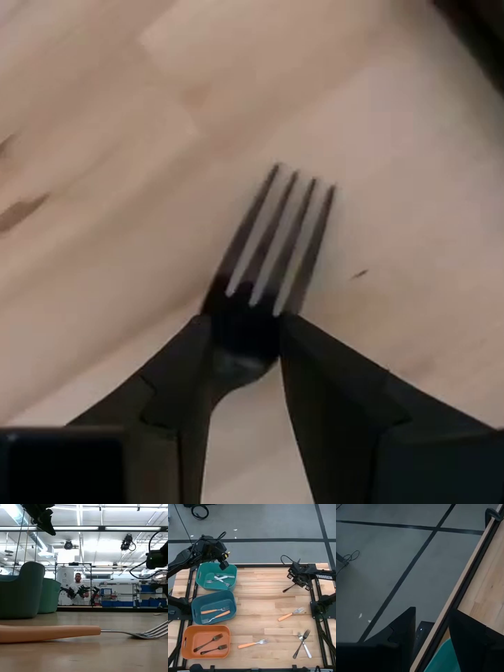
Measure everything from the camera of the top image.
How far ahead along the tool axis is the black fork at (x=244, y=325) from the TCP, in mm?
The forward distance from the fingertips along the gripper's axis to the black fork at (x=244, y=325) is 5 millimetres.
